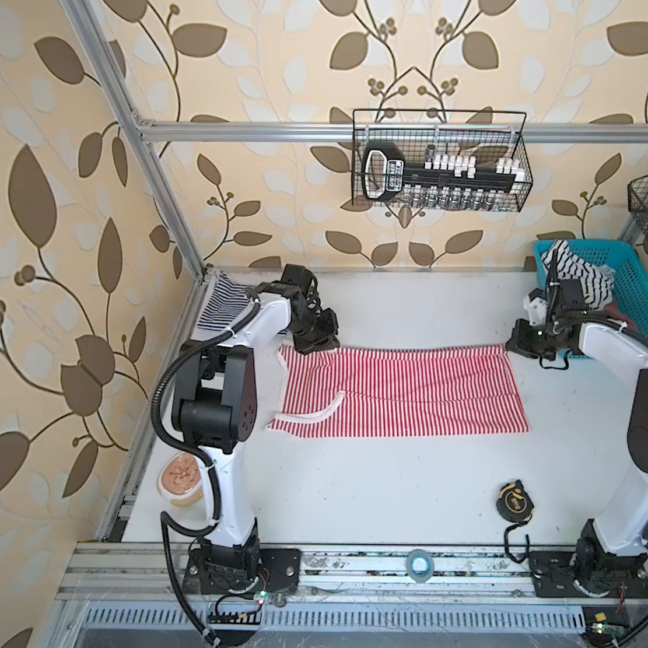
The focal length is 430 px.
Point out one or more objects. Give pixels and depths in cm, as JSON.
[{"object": "black white tool rack", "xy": [438, 180], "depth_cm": 85.1}, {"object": "small tape roll on rail", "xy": [420, 565], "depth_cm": 76.6}, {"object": "aluminium front rail", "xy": [93, 574], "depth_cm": 76.5}]
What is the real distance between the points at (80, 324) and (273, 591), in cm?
58.9
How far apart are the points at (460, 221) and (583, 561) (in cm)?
79.0
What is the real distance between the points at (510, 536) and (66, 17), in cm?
122.8
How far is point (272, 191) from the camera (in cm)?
106.5
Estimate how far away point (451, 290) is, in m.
1.193
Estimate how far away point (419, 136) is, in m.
0.924
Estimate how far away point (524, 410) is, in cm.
95.6
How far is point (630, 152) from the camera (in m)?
0.991
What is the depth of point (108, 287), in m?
0.874
